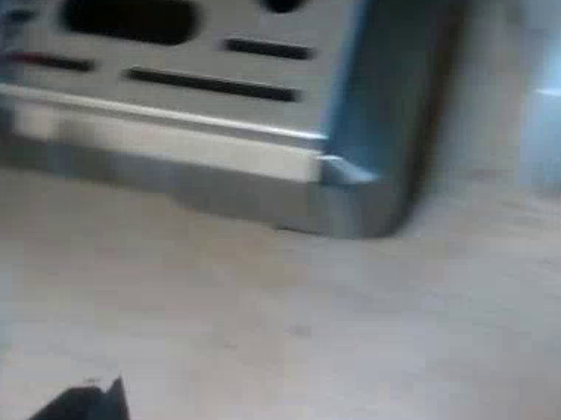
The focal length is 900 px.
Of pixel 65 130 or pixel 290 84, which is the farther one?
pixel 65 130

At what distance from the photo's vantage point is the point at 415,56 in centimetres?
31.9

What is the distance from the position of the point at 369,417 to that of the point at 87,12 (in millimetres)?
187

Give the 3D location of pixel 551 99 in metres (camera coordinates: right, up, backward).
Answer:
(0.082, 0.034, -0.270)

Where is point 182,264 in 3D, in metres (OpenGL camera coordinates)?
(-0.040, -0.022, -0.374)

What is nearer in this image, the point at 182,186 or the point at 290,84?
the point at 290,84

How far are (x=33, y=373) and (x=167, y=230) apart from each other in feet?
0.258

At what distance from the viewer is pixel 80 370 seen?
373mm

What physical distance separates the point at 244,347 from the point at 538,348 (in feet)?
0.373

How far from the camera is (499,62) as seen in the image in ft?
1.190

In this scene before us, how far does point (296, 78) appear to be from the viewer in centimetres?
32.0

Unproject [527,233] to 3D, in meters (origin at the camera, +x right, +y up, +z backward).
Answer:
(0.095, -0.009, -0.340)

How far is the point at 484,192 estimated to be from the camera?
0.349 m

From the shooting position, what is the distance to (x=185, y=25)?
1.125 ft

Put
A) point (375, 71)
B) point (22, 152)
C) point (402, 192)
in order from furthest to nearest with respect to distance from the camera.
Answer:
point (22, 152) > point (402, 192) > point (375, 71)

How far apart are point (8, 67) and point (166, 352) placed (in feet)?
0.409

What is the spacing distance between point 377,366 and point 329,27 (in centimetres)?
12.8

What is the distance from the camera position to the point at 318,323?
35.2 centimetres

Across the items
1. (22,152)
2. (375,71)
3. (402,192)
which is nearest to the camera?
(375,71)

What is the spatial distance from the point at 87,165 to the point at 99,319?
6.4cm

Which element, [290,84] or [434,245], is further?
[434,245]

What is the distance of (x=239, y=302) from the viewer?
363 millimetres

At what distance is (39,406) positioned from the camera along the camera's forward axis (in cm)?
37.3
